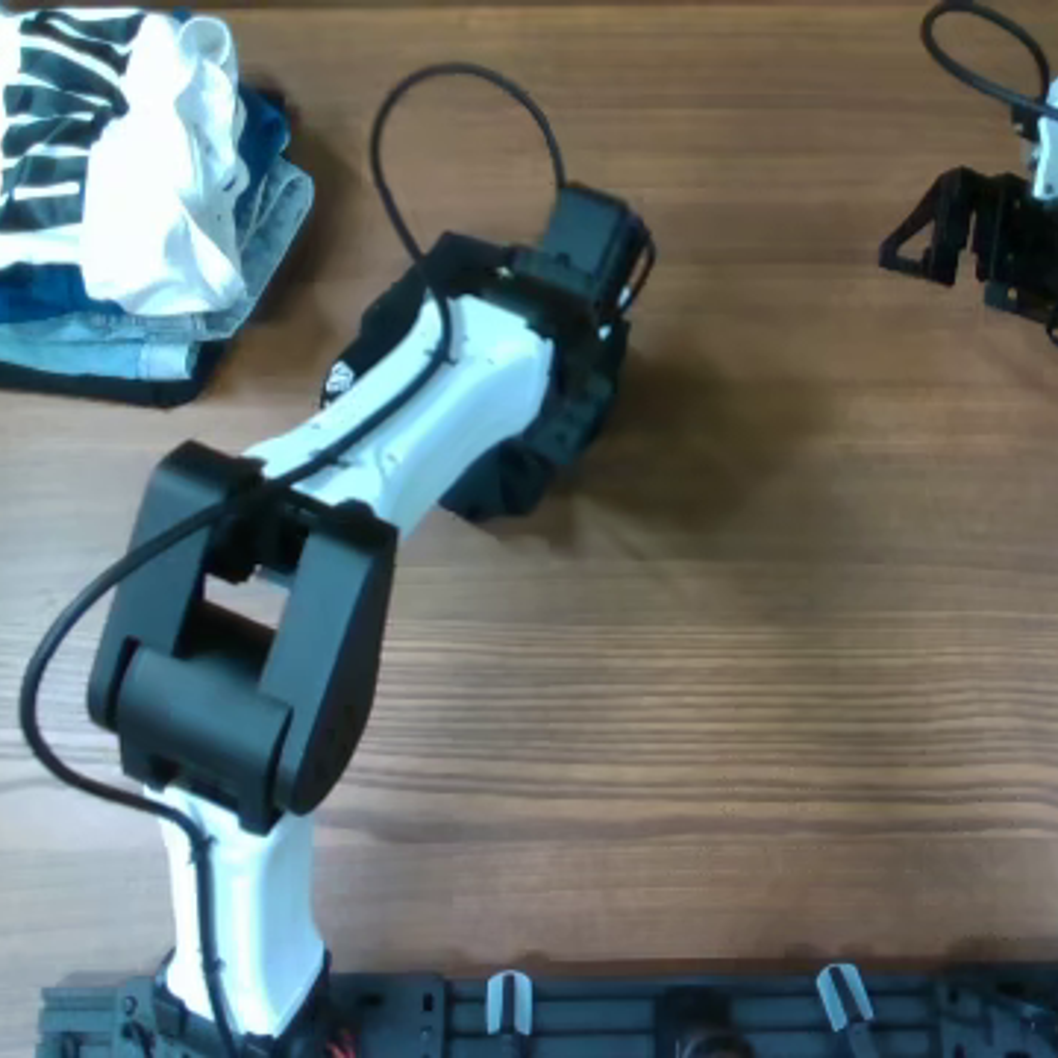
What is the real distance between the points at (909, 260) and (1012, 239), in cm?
6.9
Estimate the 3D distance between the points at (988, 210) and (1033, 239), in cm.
3.2
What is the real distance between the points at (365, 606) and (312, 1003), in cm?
31.5
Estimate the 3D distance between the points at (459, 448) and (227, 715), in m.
0.16
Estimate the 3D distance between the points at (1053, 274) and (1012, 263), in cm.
2.5
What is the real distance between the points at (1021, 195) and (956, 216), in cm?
4.1
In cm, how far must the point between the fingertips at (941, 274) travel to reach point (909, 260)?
6.7
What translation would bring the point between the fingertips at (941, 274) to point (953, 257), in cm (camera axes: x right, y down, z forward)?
-1.4, 0.7, -9.3
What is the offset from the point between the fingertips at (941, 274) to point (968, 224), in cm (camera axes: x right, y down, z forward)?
-0.5, -1.2, -9.5
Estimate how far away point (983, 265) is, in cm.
79.5
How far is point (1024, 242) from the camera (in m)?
0.80
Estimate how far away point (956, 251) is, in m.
0.81
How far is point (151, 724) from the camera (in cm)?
50.6
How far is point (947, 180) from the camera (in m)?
0.80
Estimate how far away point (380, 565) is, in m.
0.49
